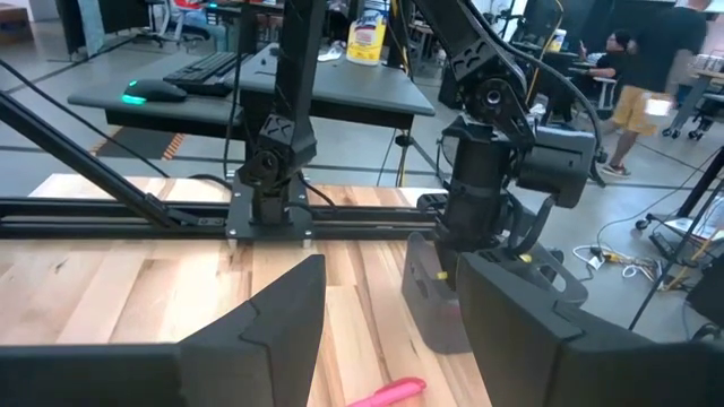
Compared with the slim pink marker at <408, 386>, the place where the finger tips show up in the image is higher.
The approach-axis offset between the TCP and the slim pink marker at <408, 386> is 18.8 centimeters.
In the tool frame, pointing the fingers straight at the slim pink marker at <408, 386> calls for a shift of 4.0 centimeters to the right and 24.7 centimeters down.
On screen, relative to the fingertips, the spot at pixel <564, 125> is higher.
